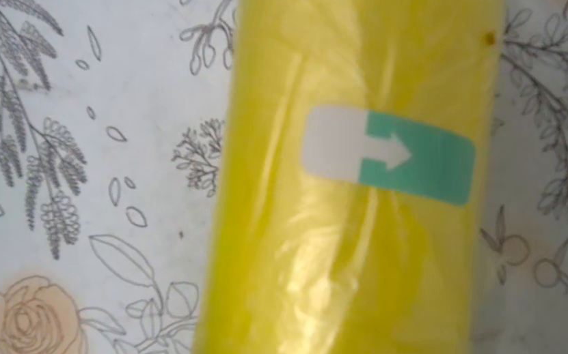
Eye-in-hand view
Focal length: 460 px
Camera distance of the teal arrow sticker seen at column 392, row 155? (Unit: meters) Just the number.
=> 0.067
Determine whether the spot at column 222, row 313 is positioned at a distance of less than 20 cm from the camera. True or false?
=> True.
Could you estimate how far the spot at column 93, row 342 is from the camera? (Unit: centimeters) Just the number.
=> 12.1
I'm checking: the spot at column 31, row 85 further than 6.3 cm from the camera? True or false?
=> True.
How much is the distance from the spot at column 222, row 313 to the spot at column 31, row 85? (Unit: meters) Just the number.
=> 0.093
